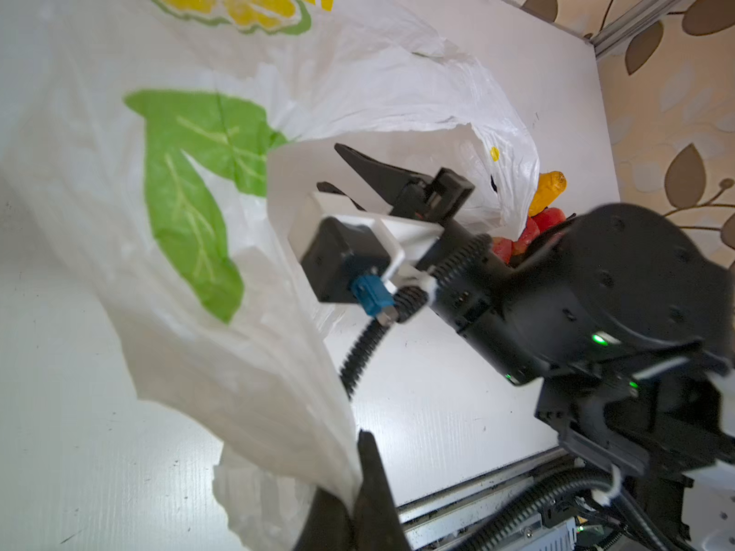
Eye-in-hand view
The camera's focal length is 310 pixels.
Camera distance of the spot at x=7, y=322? ~220 millimetres.
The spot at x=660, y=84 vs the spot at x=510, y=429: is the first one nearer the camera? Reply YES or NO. NO.
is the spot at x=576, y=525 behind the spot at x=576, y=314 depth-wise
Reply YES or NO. YES.
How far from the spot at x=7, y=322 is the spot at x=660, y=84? ~1032 millimetres.
